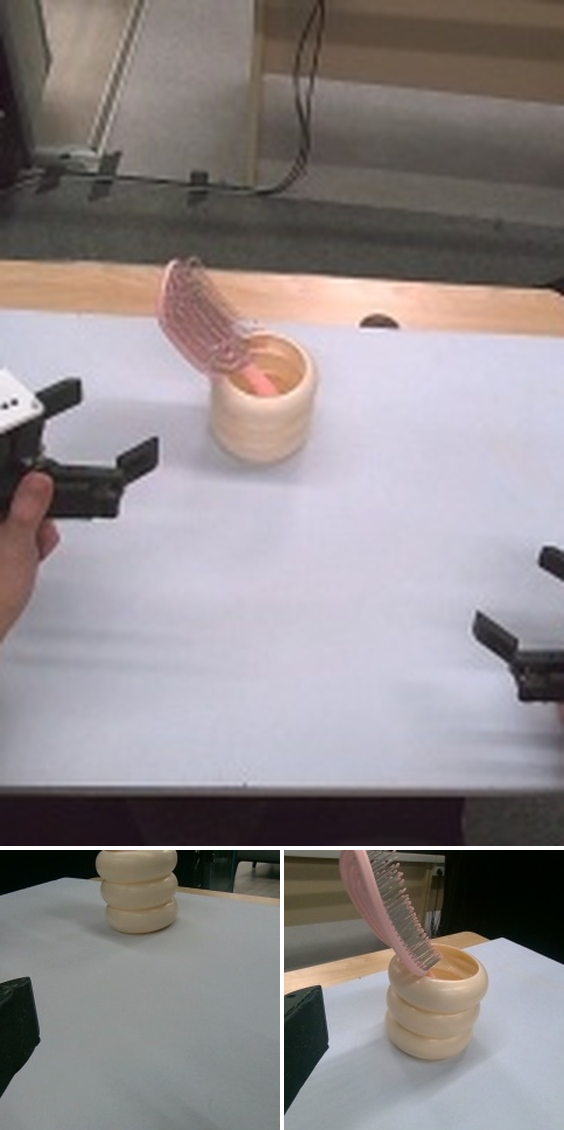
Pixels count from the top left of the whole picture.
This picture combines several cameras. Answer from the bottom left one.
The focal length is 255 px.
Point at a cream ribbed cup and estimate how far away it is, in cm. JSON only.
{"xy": [135, 890], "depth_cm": 30.2}
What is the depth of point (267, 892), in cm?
258.6
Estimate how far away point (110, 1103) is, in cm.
14.9
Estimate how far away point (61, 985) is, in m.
0.256
